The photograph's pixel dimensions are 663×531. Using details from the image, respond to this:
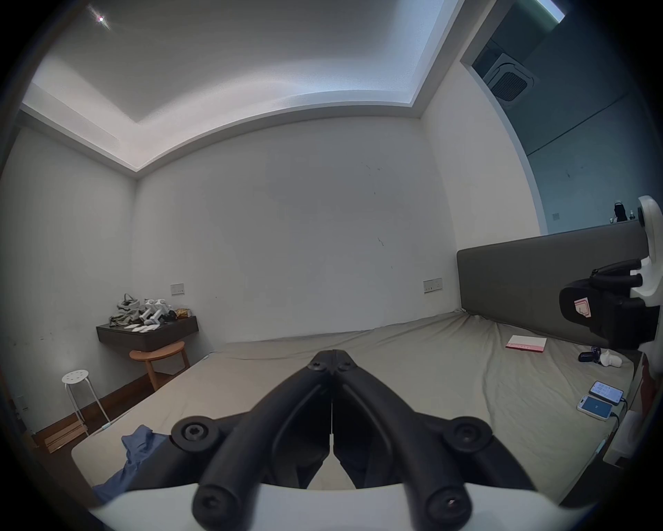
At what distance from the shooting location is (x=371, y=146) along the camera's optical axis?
4.801 feet

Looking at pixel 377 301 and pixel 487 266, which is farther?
pixel 377 301

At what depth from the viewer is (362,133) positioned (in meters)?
1.466

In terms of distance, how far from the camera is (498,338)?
750mm

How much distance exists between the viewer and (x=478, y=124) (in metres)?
0.832

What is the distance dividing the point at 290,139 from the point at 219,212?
869mm

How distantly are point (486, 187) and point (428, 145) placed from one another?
796 millimetres

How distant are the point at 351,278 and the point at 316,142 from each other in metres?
1.178

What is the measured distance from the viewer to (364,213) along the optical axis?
4.741 ft

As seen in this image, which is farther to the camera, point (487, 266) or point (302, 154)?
point (302, 154)

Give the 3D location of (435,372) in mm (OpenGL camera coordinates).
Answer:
(438, -445, -674)

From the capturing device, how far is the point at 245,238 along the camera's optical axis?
1.430 metres

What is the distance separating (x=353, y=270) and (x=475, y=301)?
0.966 meters

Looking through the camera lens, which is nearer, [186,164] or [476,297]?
[476,297]

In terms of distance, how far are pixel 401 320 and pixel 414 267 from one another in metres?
0.426

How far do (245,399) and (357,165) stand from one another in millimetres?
1697

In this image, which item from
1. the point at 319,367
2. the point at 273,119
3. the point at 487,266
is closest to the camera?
the point at 319,367

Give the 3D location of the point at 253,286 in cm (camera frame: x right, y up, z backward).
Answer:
(-60.1, -15.4, -142.1)

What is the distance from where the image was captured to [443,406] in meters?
0.465

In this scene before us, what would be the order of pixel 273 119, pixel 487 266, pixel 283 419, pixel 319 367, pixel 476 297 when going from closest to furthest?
pixel 283 419 → pixel 319 367 → pixel 487 266 → pixel 476 297 → pixel 273 119

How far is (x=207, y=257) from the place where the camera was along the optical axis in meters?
1.422

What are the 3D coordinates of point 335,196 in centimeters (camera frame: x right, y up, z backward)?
(2.8, 53.3, -144.7)

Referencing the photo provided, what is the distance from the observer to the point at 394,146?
1.467m
